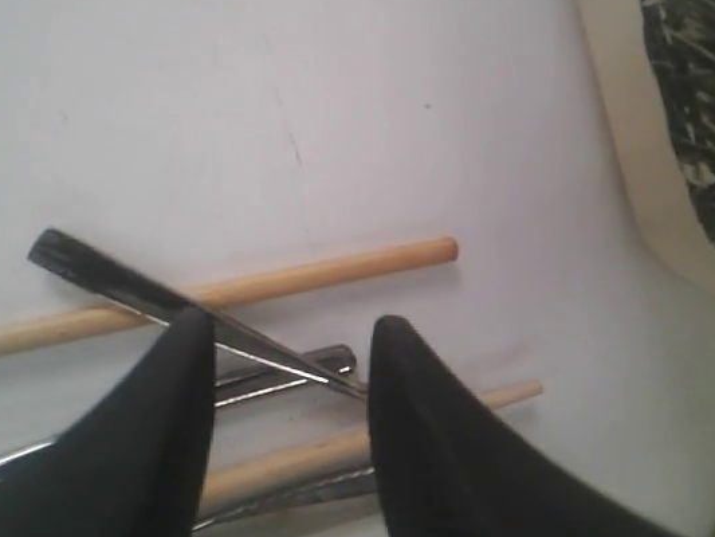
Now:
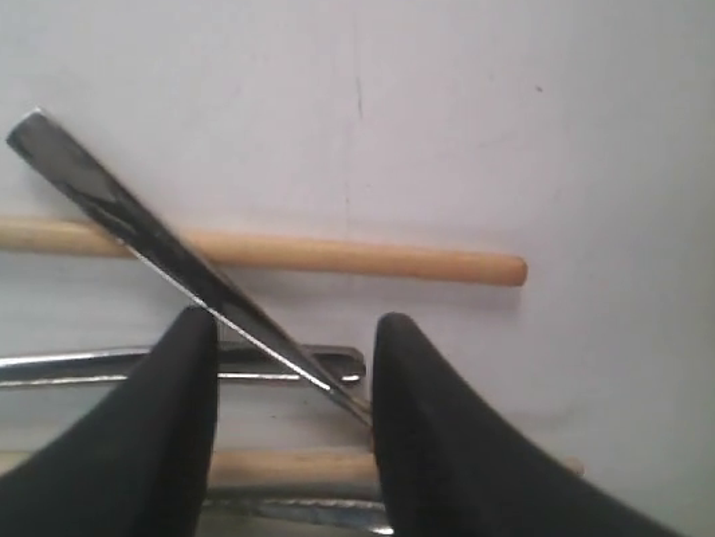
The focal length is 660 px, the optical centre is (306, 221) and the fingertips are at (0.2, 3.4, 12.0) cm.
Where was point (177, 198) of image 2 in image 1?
[174, 264]
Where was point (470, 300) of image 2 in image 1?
[421, 281]
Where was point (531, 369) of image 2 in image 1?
[480, 322]
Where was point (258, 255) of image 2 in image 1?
[249, 292]
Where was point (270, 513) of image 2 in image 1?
[307, 498]
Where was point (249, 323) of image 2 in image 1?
[256, 348]
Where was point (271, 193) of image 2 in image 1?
[247, 240]
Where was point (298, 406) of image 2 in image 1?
[310, 404]
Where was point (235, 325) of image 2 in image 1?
[245, 353]
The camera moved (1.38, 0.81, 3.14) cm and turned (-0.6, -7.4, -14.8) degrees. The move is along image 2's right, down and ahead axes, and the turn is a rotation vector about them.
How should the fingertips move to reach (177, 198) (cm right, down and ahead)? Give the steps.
Same point in image 1: (174, 264)
Lens distortion: small
With the camera's turn undone = (174, 264) rotated by (0.6, 7.4, 14.8) degrees = (254, 233)
Shift in x = 254 - 177 = 77 px
Pixels from centre = 254 - 306 = -52 px
Depth = (focal length · move right - pixels from centre · move ahead) / shift = (660 · 1.38 - (-52) · 3.14) / 77 = (910.8 - (-163.28)) / 77 = 1074.08 / 77 = 13.9 cm
Right of the camera = (x - centre x) · depth / focal length = (177 - 306) · 13.9 / 660 = -2.7 cm
Down from the camera = (y - centre y) · depth / focal length = (198 - 221) · 13.9 / 660 = -0.5 cm
Offset = (right, down, depth) - fingertips = (-2.7, -0.5, 13.9) - (0.2, 3.4, 12.0) = (-2.9, -3.9, 1.9) cm
Between the fingers? no
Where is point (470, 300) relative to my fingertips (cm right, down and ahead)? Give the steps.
Same point in image 1: (421, 281)
Lens distortion: small
With the camera's turn undone = (421, 281) rotated by (0.6, 7.4, 14.8) degrees = (491, 315)
Shift in x = 491 - 470 = 21 px
Pixels from centre = 491 - 306 = 185 px
Depth = (focal length · move right - pixels from centre · move ahead) / shift = (660 · 1.38 - 185 · 3.14) / 21 = (910.8 - 580.9) / 21 = 329.9 / 21 = 15.7 cm
Right of the camera = (x - centre x) · depth / focal length = (470 - 306) · 15.7 / 660 = 3.9 cm
Down from the camera = (y - centre y) · depth / focal length = (300 - 221) · 15.7 / 660 = 1.9 cm
Offset = (right, down, depth) - fingertips = (3.9, 1.9, 15.7) - (0.2, 3.4, 12.0) = (3.7, -1.5, 3.7) cm
Between the fingers? no
